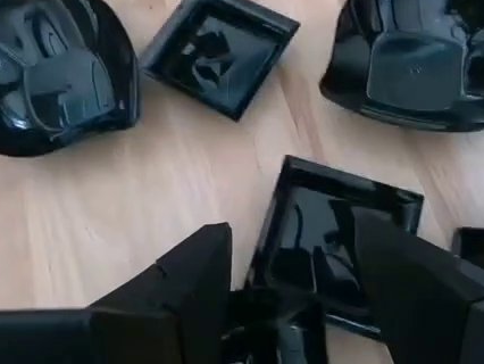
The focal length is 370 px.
gripper aim correction toward the wavy-edged plate at <429, 51>: 66 mm to the right, then 46 mm up
L/R of the smaller square plate at <219, 48> w.r.t. gripper: left
remaining stroke from the jaw tips to the wavy-edged plate at <429, 51>: 72 mm
remaining TCP advance to the smaller square plate at <219, 48>: 100 mm
